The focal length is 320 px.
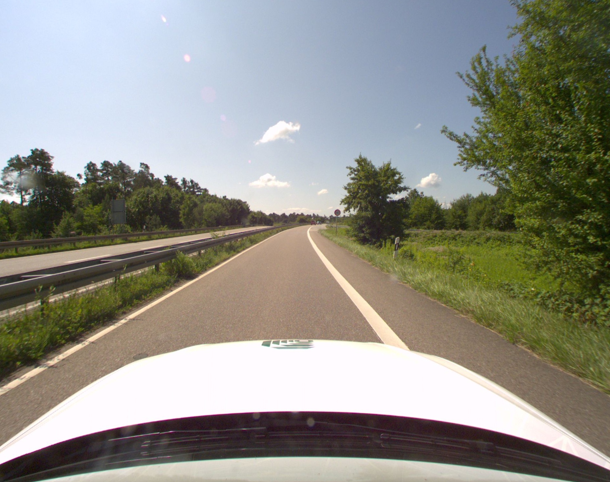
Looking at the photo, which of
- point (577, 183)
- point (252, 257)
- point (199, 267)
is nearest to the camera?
point (577, 183)

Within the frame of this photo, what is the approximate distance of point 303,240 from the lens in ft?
84.7

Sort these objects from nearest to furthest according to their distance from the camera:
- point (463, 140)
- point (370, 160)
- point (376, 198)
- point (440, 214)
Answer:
point (463, 140) → point (376, 198) → point (370, 160) → point (440, 214)

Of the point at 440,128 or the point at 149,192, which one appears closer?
the point at 440,128

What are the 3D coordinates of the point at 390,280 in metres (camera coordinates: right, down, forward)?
(2.10, 0.96, 8.23)

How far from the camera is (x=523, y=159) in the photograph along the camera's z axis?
238 inches

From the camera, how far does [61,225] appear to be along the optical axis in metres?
54.4

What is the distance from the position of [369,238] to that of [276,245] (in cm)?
614

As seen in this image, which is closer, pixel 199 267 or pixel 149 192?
pixel 199 267

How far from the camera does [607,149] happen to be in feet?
15.2

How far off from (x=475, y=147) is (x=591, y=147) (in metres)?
3.07

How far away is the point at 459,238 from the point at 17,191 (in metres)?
88.0

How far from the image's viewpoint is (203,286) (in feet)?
24.4

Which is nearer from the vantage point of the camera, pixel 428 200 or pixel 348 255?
pixel 348 255

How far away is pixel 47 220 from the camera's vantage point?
5971 centimetres

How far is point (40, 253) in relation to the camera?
15001mm

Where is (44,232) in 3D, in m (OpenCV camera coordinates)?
(-52.00, -1.65, 59.19)

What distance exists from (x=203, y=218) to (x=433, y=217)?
42597 millimetres

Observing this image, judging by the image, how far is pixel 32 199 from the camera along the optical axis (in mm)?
62946

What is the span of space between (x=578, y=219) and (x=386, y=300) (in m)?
3.16

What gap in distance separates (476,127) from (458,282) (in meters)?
3.82

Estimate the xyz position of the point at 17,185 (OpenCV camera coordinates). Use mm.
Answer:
(-68773, -13062, 69776)

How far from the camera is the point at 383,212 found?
2175cm
